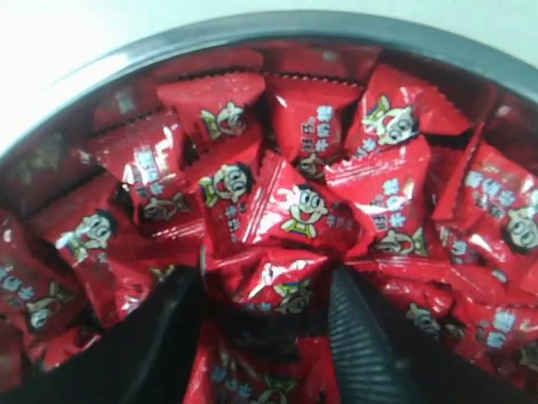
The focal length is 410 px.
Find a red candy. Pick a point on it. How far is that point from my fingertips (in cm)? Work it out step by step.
Where the fingertips would meet: at (265, 294), depth ≈ 12.0 cm
Red candy: at (307, 119), depth ≈ 12.3 cm
Forward = object depth − fingertip depth = 12.3 − 12.0 = 0.3 cm
Right of the fingertips ≈ 1.2 cm
Down from the fingertips ≈ -5.1 cm
Straight-line distance = √(forward² + right² + down²) = √(0.3² + 1.2² + (-5.1)²) = 5.2 cm
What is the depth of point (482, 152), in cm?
11.2
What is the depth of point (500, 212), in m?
0.106
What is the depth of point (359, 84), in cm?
12.1
